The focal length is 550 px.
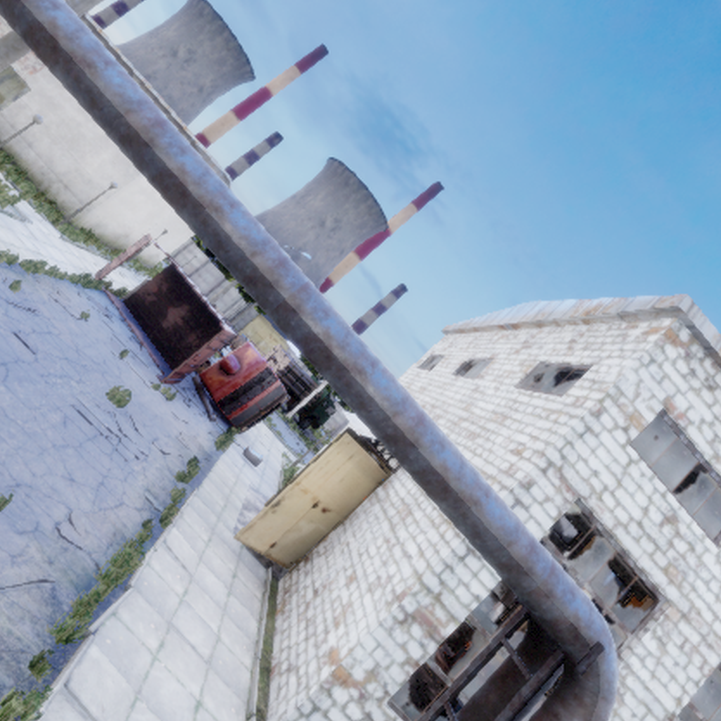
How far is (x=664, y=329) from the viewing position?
11027 mm

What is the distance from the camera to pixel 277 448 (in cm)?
3340

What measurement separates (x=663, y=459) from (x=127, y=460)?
14.6 m

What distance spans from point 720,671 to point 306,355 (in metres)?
12.4

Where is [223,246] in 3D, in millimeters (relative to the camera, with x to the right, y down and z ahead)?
(-1372, -1187, 5679)

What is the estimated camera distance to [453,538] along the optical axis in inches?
428

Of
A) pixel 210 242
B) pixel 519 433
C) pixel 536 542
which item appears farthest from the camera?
pixel 519 433

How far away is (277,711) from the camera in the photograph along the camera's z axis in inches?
426

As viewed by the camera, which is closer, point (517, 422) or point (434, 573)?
point (434, 573)

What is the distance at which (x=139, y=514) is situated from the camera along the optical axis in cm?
1260

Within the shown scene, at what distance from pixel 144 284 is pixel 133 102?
23779mm

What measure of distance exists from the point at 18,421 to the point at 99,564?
3.35 metres

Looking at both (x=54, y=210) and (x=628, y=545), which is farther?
(x=54, y=210)

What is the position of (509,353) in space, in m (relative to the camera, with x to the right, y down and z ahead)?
(4.94, -0.28, 17.92)

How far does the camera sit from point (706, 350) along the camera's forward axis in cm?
1102

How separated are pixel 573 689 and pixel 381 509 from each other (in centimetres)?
906

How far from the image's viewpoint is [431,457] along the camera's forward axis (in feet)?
19.4

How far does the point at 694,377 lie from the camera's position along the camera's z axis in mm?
11039

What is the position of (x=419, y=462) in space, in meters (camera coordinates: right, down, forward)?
(0.65, 1.05, 5.94)

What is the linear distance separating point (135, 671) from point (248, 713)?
2641 millimetres

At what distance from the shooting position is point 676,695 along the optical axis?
440 inches

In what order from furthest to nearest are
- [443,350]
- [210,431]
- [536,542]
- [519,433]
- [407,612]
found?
[443,350]
[210,431]
[519,433]
[407,612]
[536,542]
